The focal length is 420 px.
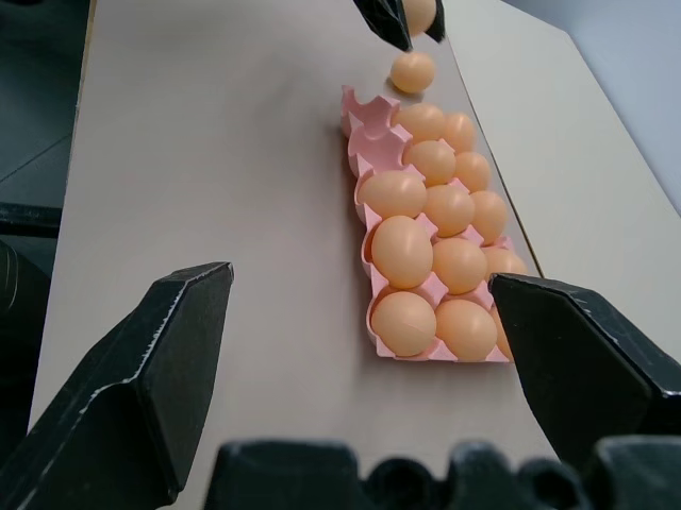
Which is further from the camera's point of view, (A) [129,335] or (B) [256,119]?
(B) [256,119]

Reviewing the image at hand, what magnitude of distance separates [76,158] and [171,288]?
0.206 m

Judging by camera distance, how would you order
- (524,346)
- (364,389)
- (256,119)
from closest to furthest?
1. (524,346)
2. (364,389)
3. (256,119)

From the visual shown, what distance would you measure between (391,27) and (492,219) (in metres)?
0.153

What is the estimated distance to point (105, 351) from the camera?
0.061 m

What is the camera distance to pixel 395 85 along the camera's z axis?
1.358 feet

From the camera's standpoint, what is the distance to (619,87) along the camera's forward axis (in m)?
0.684

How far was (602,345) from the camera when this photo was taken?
0.213 ft

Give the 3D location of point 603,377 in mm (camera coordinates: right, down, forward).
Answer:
(41, 19, 65)

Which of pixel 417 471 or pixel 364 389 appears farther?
pixel 364 389

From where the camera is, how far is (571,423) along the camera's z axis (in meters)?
0.072

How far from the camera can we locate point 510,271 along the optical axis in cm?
29.5

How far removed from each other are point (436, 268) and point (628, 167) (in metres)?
0.485

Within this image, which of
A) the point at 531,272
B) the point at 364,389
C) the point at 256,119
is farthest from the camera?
the point at 531,272

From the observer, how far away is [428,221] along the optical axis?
293 millimetres

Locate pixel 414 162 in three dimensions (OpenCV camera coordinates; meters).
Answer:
(0.059, -0.070, 0.321)

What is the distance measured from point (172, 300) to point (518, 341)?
71mm

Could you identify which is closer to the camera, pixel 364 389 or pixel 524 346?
pixel 524 346

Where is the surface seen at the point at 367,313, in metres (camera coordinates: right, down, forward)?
(0.018, 0.035, 0.249)

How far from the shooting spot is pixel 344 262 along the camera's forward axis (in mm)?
281

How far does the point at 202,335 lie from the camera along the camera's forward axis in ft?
0.263
